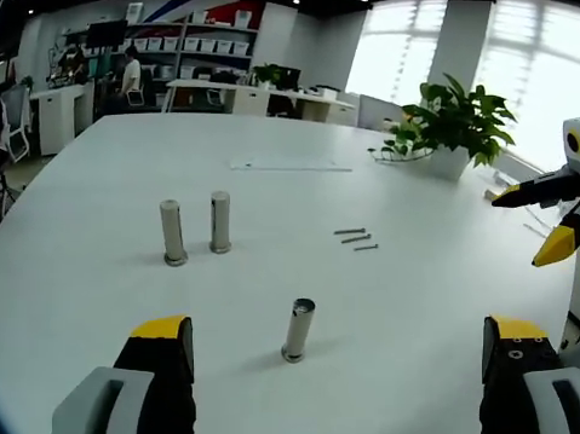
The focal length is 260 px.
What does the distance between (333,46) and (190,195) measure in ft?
16.795

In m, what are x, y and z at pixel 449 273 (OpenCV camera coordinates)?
(0.217, 0.082, 0.296)

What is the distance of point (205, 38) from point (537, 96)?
5.458 m

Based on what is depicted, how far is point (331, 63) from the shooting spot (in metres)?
4.252

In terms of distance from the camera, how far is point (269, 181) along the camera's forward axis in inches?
18.12

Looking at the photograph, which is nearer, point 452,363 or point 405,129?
point 452,363

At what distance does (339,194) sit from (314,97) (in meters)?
3.063

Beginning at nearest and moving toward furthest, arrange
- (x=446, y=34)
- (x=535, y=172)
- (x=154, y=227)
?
(x=154, y=227)
(x=535, y=172)
(x=446, y=34)

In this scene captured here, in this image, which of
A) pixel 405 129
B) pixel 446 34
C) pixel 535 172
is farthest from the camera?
pixel 446 34

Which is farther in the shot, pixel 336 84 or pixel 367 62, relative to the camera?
pixel 336 84

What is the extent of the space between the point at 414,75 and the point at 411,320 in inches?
133.39

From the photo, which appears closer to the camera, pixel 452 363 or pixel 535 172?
pixel 452 363

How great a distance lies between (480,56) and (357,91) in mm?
2208

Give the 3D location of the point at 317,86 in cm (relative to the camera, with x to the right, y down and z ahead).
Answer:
(37.4, -202.7, 358.4)

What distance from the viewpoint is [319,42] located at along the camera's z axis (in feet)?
15.235

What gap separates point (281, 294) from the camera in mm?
238

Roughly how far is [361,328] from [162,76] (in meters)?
5.604

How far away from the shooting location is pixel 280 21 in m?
4.256

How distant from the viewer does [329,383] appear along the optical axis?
0.530ft

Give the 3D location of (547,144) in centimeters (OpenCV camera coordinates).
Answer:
(213.0, -61.3, 124.5)

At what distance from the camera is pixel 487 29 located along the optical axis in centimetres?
148.7

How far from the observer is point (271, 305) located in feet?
0.738

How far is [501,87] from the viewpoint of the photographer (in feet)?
5.139
